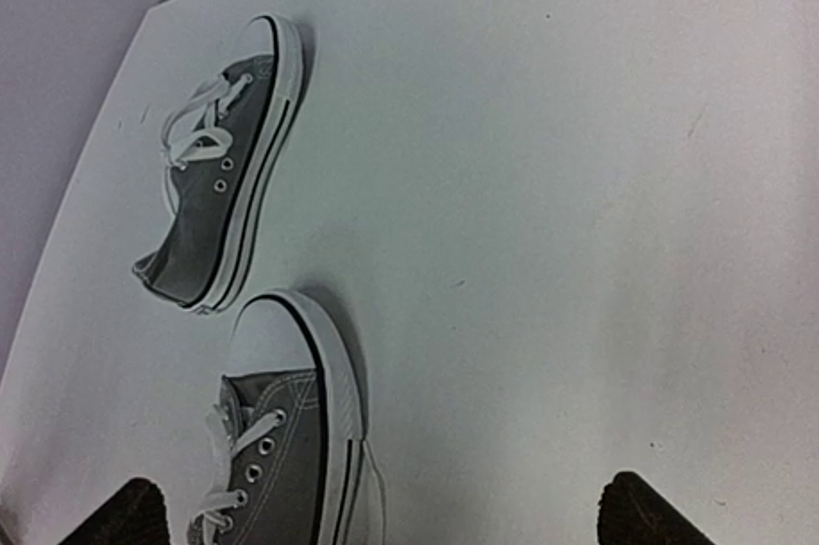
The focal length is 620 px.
lateral correction for the shoe at (220,161):
Left
the shoe at (220,161) forward distance from tips along the gripper's axis:
34.0 cm
